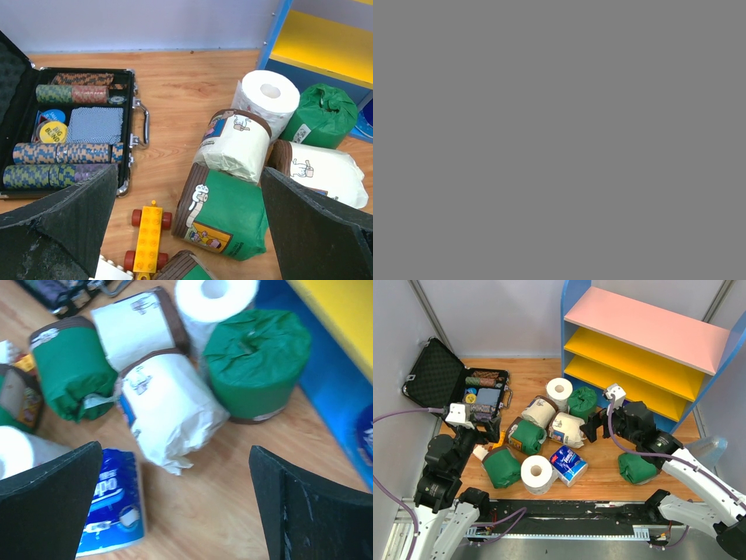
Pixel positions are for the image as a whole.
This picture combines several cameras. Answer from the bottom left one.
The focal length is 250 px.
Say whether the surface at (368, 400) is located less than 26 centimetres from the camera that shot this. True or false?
False
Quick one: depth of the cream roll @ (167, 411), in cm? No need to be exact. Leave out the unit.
29
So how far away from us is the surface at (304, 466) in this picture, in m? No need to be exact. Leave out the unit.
0.35
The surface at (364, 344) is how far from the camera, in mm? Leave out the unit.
245
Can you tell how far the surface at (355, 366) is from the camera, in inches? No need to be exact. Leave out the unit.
15
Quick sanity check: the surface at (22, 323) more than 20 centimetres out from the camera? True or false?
True
